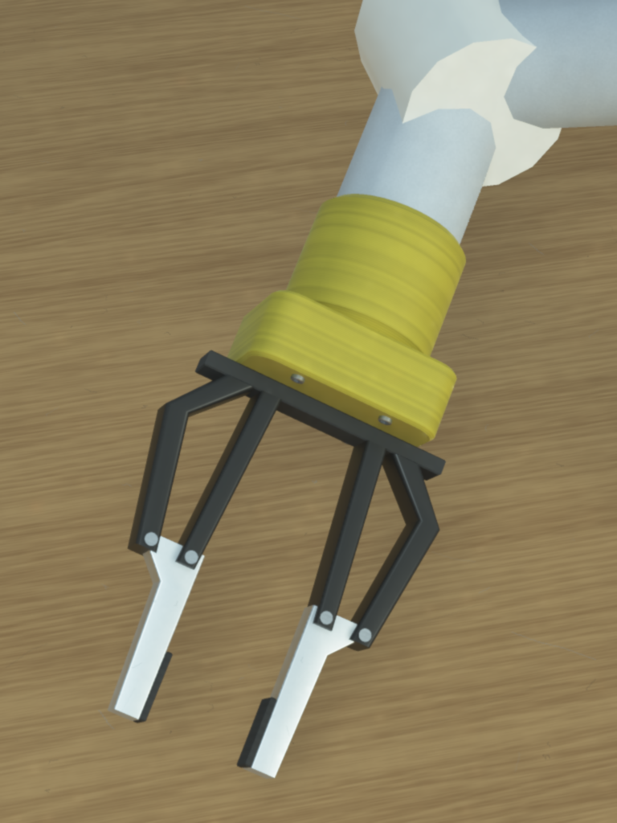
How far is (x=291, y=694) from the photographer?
2.344 feet

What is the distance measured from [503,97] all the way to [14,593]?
0.304 meters

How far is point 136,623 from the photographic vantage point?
0.879 m

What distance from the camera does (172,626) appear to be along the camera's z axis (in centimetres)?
70.7

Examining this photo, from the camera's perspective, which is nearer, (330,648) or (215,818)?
(330,648)

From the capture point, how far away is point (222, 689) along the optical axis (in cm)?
85.2

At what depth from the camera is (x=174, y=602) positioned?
708mm

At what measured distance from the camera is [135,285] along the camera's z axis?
1057 mm

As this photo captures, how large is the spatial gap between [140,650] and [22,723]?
6.03 inches

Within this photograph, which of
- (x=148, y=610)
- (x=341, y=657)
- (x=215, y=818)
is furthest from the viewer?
(x=341, y=657)

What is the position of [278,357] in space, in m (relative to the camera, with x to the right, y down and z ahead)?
(-0.010, -0.018, 0.712)

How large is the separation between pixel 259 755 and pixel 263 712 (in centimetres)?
1.5

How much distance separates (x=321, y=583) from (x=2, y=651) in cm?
19.4

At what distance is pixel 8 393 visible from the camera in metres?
0.992

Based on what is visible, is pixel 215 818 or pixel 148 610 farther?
pixel 215 818

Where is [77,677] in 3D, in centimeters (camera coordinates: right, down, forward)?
(-9.4, 10.8, 85.6)

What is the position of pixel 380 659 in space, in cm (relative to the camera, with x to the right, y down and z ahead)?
(3.0, 10.2, 86.5)

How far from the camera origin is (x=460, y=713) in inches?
33.19

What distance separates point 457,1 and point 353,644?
0.767 ft

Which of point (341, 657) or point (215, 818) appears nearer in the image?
point (215, 818)

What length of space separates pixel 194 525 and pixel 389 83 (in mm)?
180

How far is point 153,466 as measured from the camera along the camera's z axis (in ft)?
2.342

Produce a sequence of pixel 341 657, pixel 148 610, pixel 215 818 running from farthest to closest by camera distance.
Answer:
1. pixel 341 657
2. pixel 215 818
3. pixel 148 610
